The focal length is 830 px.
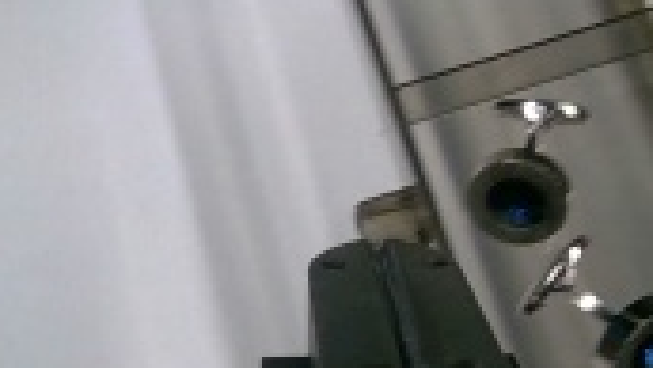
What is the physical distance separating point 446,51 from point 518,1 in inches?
1.06

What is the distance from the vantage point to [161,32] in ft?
0.832

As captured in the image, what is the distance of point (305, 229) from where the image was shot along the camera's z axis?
23.1 cm

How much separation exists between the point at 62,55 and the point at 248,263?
0.088 metres

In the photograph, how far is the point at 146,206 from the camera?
23.5 cm

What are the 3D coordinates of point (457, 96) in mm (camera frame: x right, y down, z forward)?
(38, -25, 242)

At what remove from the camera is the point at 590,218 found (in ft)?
0.748

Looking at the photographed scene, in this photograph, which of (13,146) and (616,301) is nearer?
(616,301)

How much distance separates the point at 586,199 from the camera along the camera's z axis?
0.755 feet

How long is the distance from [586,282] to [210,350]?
0.103 meters

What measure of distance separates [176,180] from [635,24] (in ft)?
0.456

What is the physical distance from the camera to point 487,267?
0.225 metres

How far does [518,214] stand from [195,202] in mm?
111

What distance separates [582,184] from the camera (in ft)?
0.760

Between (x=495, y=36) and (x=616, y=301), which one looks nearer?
(x=616, y=301)

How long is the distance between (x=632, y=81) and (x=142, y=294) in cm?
15.1

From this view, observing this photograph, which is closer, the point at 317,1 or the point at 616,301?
the point at 616,301

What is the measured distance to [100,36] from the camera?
25.4cm

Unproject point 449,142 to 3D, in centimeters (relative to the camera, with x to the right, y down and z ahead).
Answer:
(3.5, -1.1, 23.7)

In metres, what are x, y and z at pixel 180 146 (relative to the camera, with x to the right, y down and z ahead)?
(-0.043, -0.011, 0.241)

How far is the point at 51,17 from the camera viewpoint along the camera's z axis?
0.843 ft
